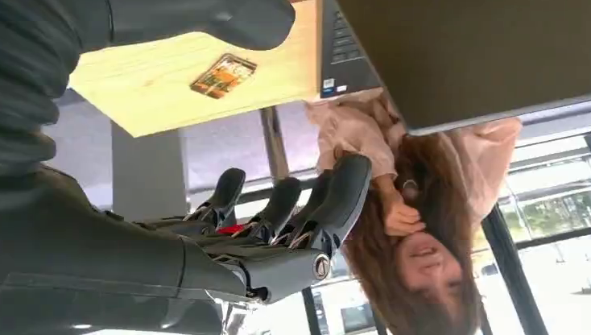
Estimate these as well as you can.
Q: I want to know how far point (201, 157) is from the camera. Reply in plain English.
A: It's about 2.71 metres away.
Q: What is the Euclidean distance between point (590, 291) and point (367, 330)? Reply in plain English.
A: approx 2.13 metres
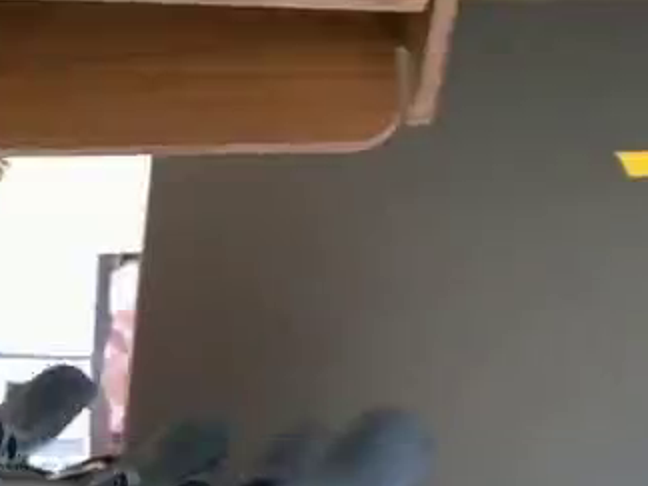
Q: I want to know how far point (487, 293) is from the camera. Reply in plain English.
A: It's about 0.23 metres away.
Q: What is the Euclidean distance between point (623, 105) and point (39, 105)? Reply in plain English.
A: approx 0.20 metres
